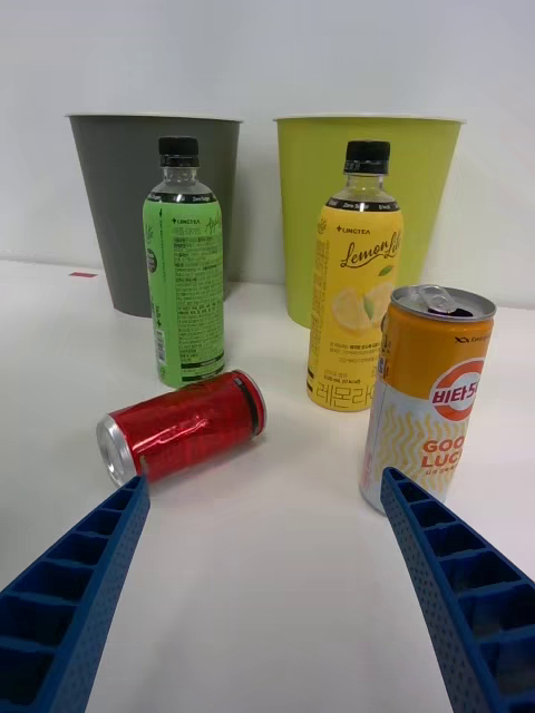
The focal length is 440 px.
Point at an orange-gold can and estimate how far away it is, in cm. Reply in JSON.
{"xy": [431, 354], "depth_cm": 21.1}
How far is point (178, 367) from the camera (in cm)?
38.3
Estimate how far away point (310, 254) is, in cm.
48.3
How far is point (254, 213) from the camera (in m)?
0.641
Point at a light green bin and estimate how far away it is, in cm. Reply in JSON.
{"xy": [311, 159], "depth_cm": 43.4}
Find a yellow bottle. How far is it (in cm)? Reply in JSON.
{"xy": [359, 238], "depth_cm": 30.2}
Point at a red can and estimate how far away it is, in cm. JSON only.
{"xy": [161, 437], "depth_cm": 26.2}
